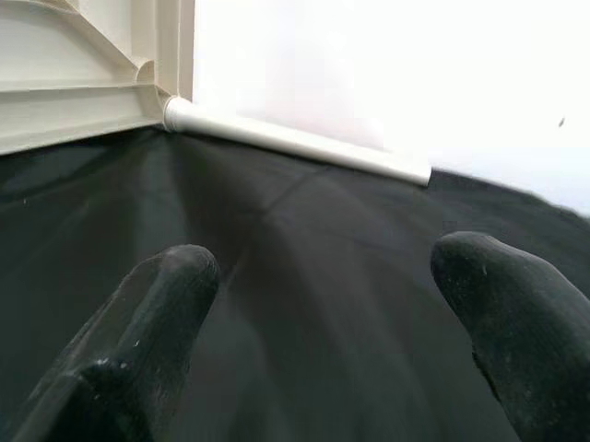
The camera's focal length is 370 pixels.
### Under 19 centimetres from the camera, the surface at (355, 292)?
no

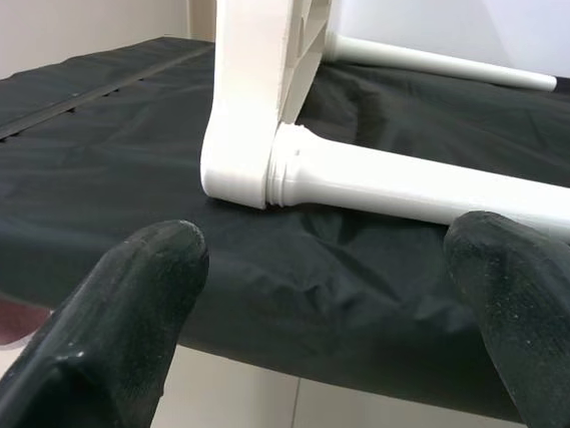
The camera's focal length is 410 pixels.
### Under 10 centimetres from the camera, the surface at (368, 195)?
no

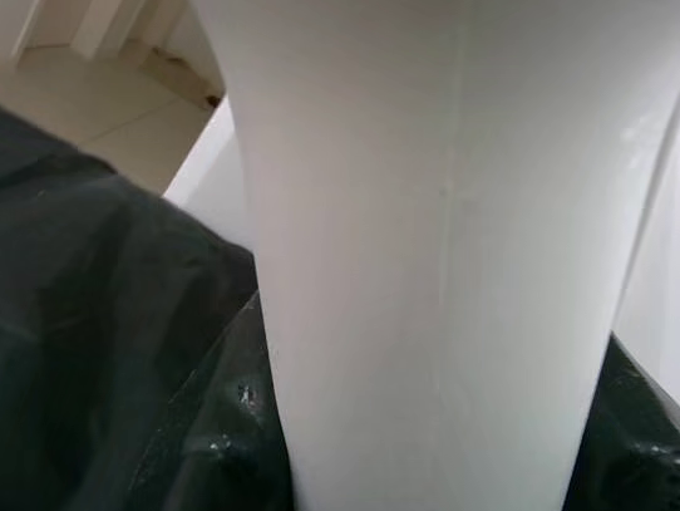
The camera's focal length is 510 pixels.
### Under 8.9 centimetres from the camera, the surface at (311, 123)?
yes

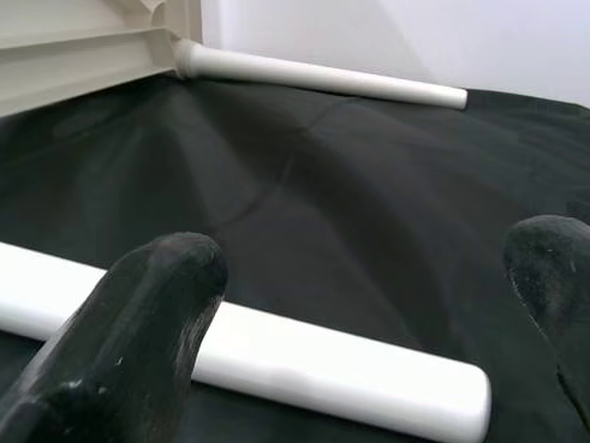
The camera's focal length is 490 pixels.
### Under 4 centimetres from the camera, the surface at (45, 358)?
no

